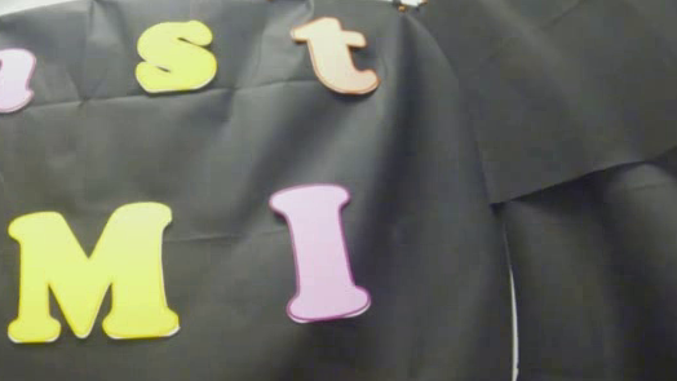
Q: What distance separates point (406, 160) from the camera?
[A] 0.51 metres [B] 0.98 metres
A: [B]
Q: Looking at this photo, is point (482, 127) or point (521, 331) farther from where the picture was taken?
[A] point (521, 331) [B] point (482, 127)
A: [B]
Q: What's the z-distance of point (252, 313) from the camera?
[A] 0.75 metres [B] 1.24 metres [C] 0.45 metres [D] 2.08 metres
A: [A]
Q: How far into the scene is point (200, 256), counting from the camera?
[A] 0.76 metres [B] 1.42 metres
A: [A]
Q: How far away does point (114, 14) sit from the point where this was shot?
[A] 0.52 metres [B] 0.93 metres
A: [B]
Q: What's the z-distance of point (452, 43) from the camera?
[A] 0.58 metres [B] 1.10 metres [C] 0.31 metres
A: [B]
